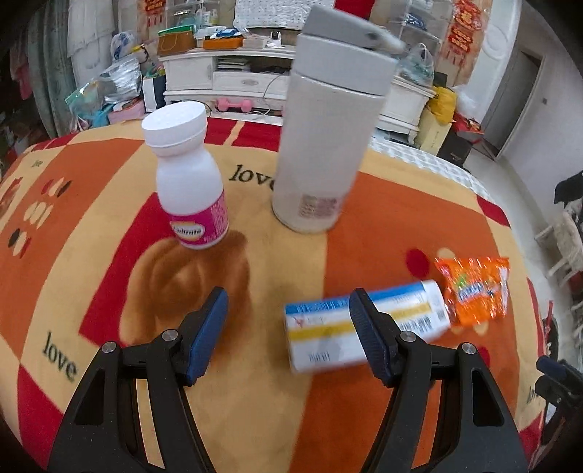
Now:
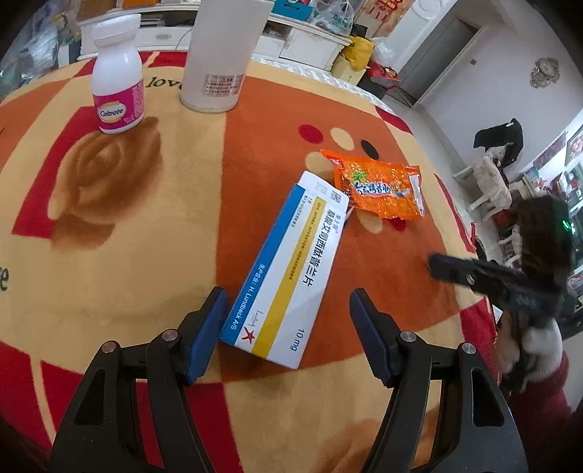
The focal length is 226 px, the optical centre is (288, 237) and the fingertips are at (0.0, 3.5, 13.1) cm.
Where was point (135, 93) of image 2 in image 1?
[214, 212]
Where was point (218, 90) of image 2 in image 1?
[318, 213]
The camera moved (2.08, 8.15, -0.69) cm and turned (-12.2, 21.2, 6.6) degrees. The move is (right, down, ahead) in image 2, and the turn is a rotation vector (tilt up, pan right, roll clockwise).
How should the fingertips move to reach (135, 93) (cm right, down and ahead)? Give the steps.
In image 1: (214, 212)
Lens distortion: too large to triangulate
Depth ~ 12.5 cm
Right of the camera ~ -12.8 cm
Down from the camera ~ -12.1 cm
From the fingertips = (right, down, depth) - fingertips = (-12.8, -12.1, 12.5) - (0.0, 3.5, 13.1) = (-12.8, -15.6, -0.6) cm
Between the fingers? no
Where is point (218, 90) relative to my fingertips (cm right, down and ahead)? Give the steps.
In image 1: (318, 213)
Lens distortion: too large to triangulate
Depth ~ 16.8 cm
Right of the camera ~ -6.5 cm
Down from the camera ~ -13.6 cm
From the fingertips = (right, down, depth) - fingertips = (-6.5, -13.6, 16.8) - (0.0, 3.5, 13.1) = (-6.5, -17.1, 3.7) cm
Between the fingers? no
